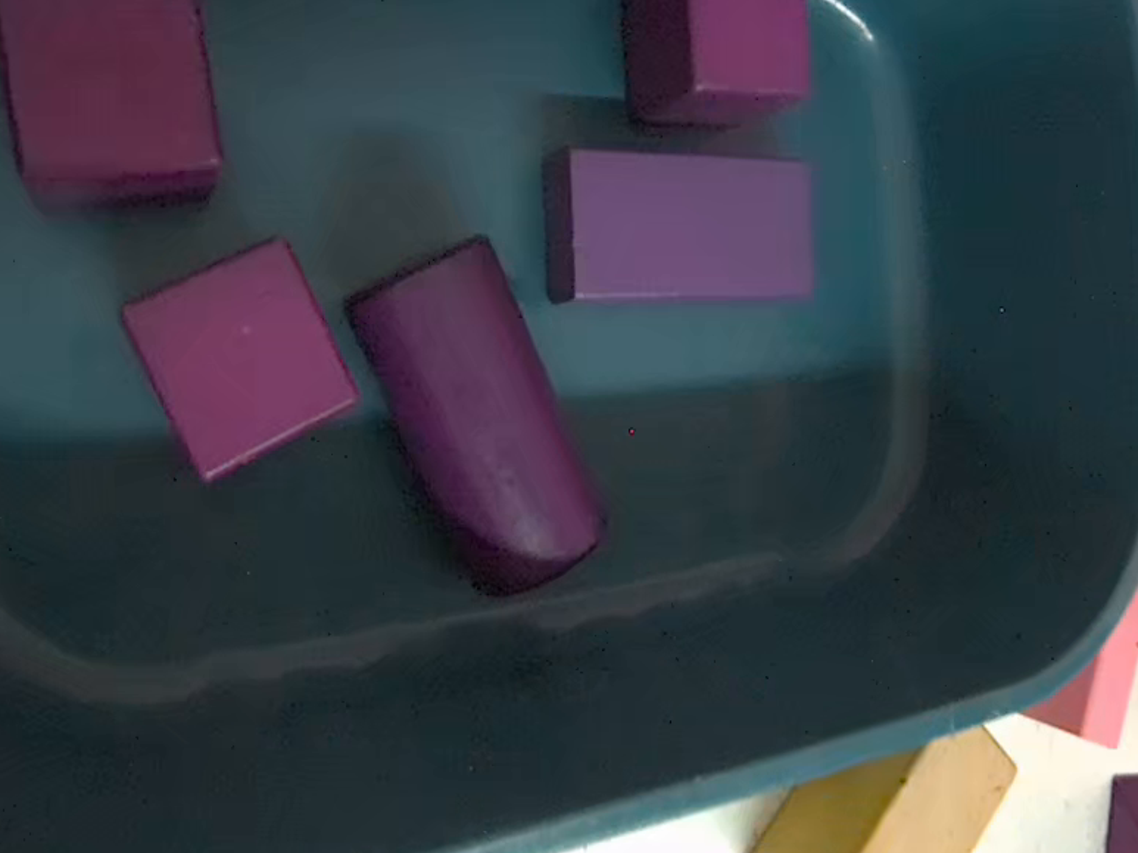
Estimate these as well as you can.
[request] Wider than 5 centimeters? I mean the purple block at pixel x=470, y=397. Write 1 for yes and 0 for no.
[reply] 0
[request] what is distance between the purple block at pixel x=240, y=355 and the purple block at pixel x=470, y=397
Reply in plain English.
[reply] The distance of the purple block at pixel x=240, y=355 from the purple block at pixel x=470, y=397 is about 4.0 centimeters.
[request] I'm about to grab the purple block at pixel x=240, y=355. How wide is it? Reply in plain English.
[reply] The width of the purple block at pixel x=240, y=355 is 2.8 centimeters.
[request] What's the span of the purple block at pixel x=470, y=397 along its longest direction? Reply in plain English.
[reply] In real life, the purple block at pixel x=470, y=397 is about 6.0 centimeters long.
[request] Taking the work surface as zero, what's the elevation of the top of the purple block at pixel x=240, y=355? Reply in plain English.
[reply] Measured up from the work surface, the highest point of the purple block at pixel x=240, y=355 is at 3.2 centimeters.
